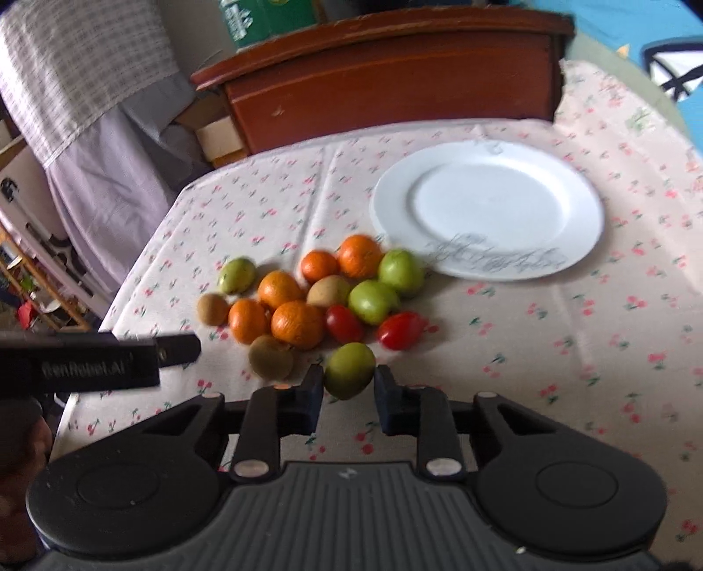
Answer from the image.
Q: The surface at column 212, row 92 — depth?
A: Maybe 66.6 cm.
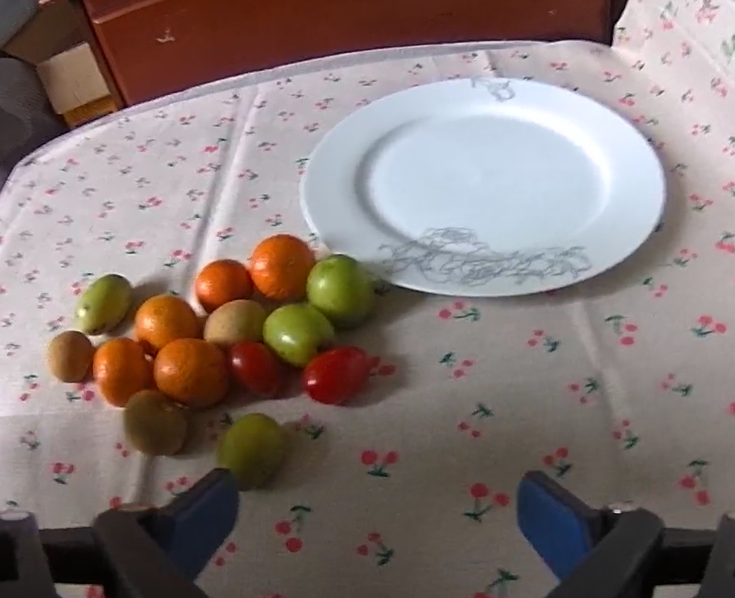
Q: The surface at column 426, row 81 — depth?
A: Maybe 40.4 cm.
